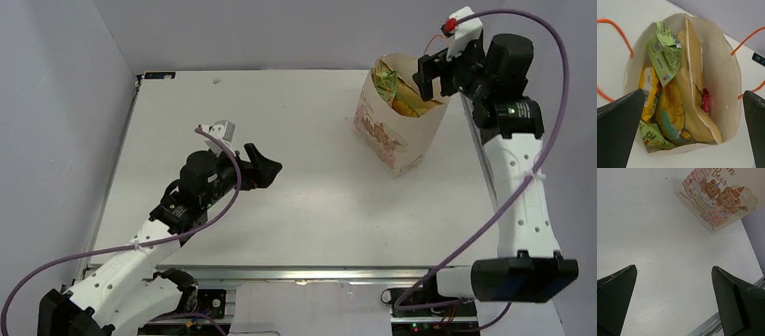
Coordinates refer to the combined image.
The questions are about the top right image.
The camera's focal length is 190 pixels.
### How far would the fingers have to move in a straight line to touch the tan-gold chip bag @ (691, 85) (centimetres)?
Around 14.0 cm, I'd say.

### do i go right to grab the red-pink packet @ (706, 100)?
yes

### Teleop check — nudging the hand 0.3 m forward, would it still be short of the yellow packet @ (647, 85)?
no

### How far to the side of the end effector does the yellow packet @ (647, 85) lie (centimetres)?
10.0 cm to the left, approximately.

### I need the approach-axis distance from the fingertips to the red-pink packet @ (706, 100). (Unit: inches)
The red-pink packet @ (706, 100): 4.6 in.

